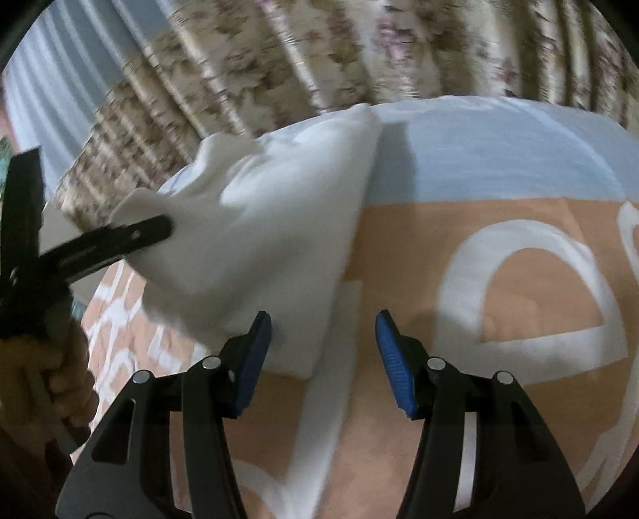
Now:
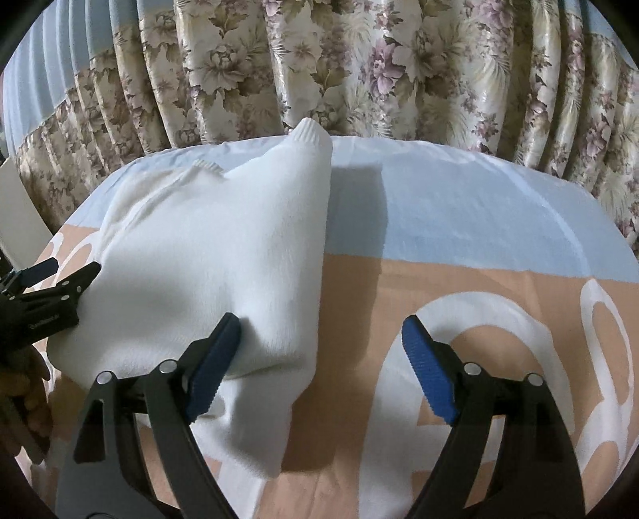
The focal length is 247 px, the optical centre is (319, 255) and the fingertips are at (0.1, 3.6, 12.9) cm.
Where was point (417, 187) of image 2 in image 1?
[446, 137]
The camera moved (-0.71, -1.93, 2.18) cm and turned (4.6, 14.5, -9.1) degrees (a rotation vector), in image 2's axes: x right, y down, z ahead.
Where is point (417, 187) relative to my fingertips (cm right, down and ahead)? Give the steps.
Match in image 1: (446, 137)
Lens distortion: too large to triangulate
Depth ~ 23.3 cm
Right of the camera ~ 10.0 cm
Down from the camera ~ -6.9 cm
Offset = (right, down, depth) - fingertips = (10.0, -6.9, 23.3) - (0.1, 3.6, 12.9) = (9.9, -10.5, 10.4) cm
Between the fingers? no
